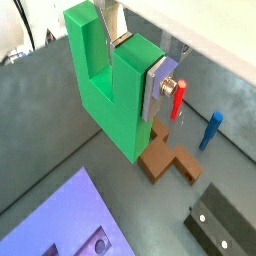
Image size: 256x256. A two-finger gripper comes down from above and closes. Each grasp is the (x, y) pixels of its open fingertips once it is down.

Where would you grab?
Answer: [[204, 120], [221, 133]]

